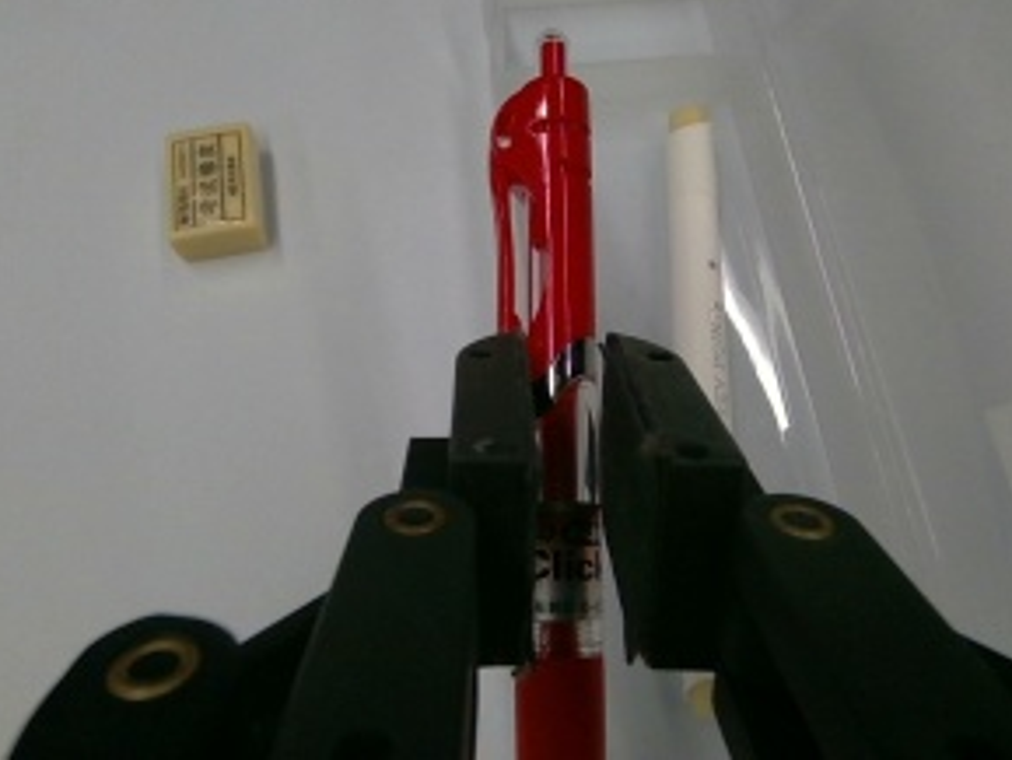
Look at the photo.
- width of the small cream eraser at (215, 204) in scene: 23 millimetres
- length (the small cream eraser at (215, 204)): 34 millimetres
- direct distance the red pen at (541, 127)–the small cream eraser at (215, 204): 120 millimetres
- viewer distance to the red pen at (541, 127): 97 millimetres
